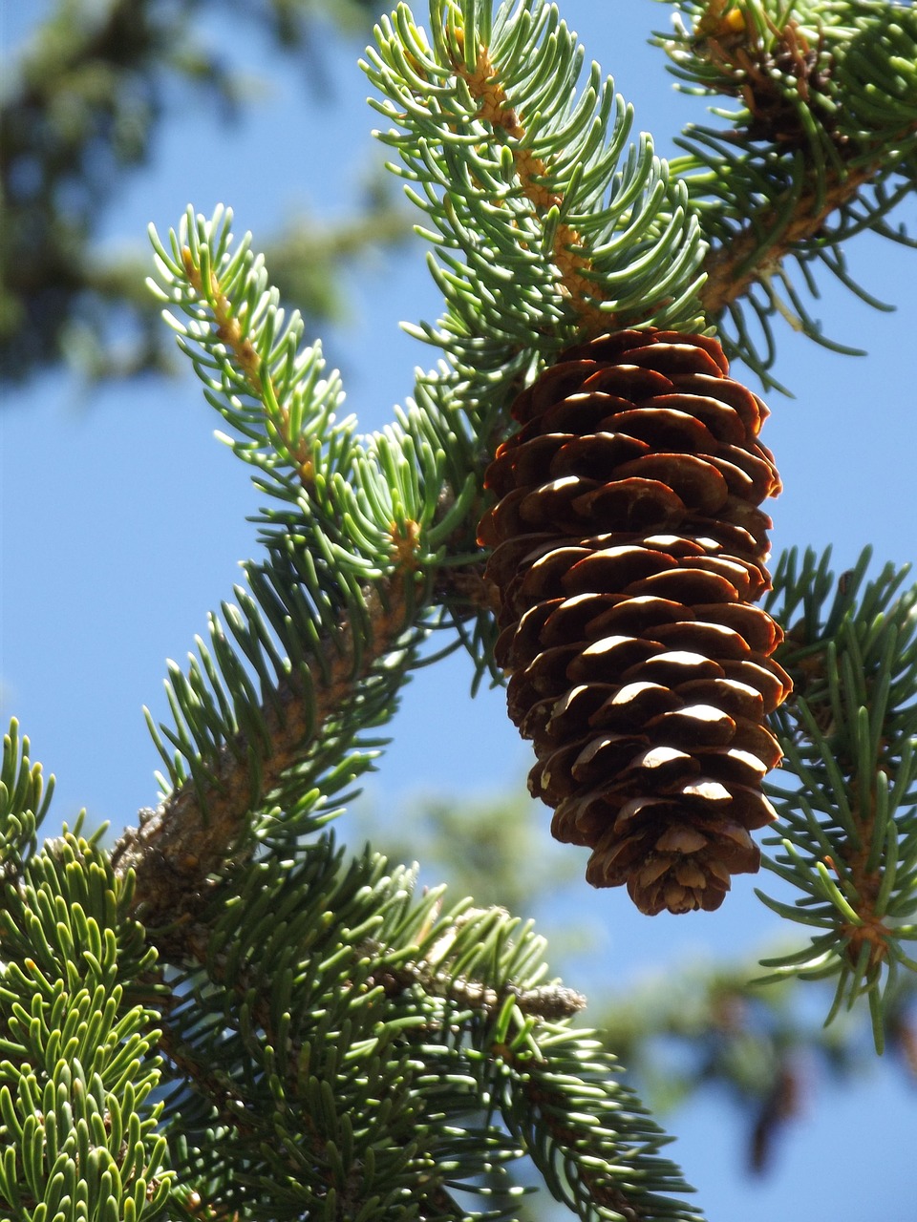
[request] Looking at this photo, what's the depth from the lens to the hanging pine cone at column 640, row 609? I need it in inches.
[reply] 13.0 in
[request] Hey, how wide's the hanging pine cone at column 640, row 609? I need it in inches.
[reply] 1.7 in
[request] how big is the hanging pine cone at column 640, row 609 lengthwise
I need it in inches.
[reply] 3.7 in
